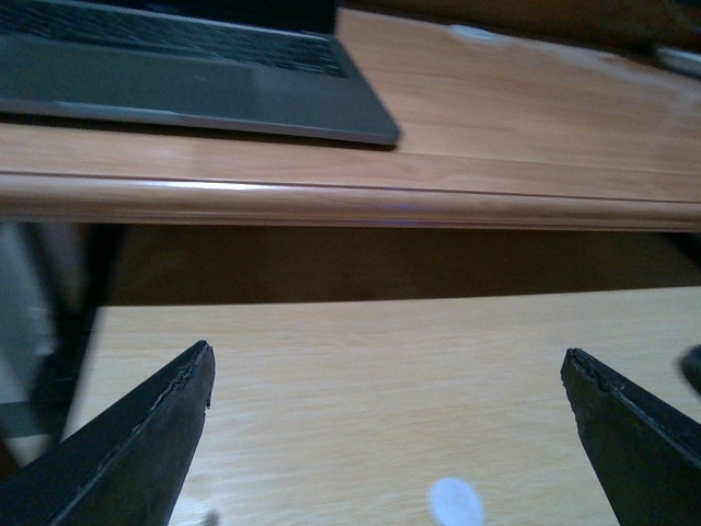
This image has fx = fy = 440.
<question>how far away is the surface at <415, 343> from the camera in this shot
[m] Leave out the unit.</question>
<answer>0.260</answer>
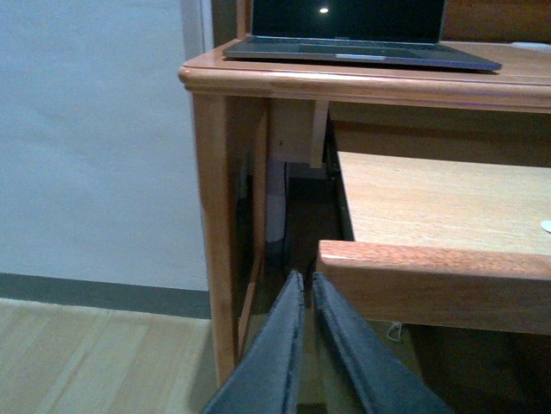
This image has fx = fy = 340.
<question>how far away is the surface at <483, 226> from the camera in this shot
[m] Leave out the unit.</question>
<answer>0.255</answer>
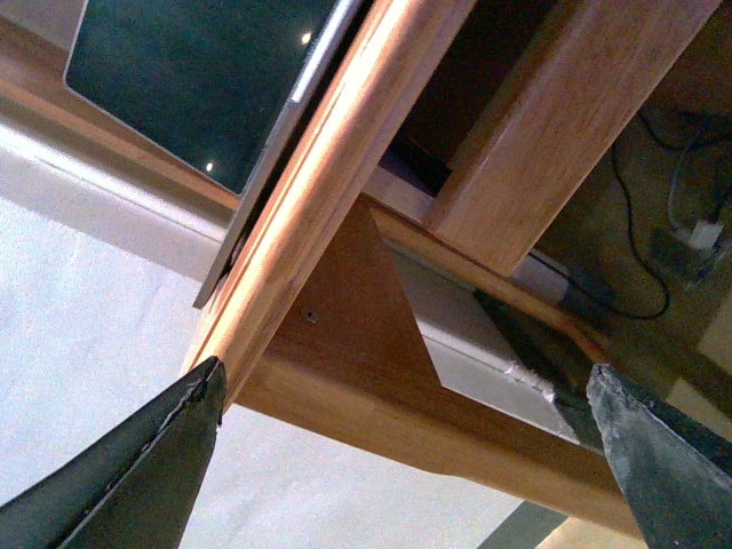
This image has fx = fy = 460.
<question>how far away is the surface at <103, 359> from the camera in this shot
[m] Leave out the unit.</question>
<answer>0.528</answer>
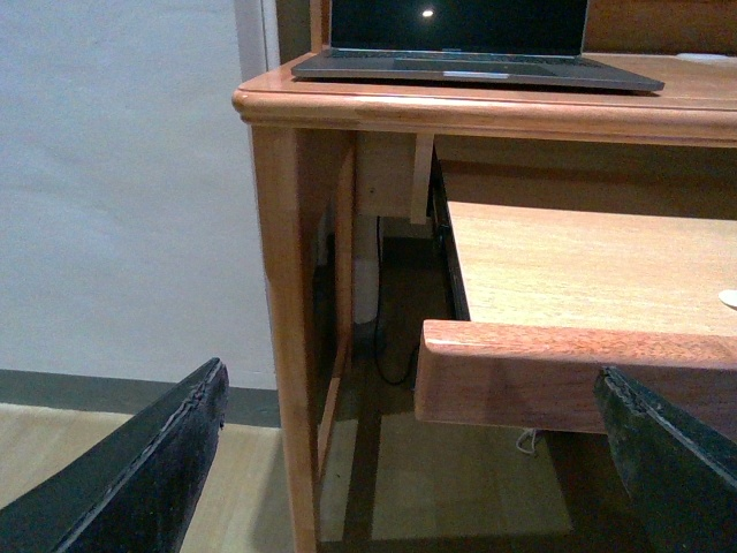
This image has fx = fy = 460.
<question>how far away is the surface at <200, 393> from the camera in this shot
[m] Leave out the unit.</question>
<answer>0.085</answer>
